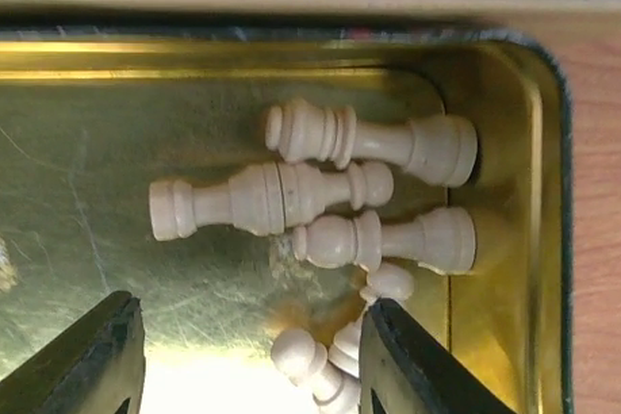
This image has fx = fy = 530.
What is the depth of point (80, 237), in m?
0.135
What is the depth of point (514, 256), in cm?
10.7
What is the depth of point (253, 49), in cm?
10.3
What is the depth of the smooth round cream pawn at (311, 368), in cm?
12.9
